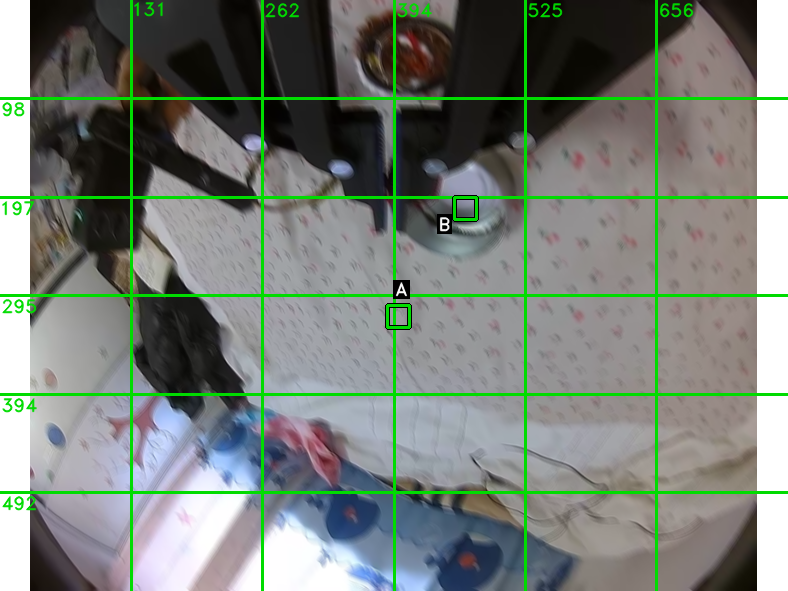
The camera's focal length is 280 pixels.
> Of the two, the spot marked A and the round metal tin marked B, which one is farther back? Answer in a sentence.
The spot marked A, it's more distant.
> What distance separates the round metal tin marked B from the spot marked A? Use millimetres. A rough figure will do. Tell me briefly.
About 186 millimetres apart.
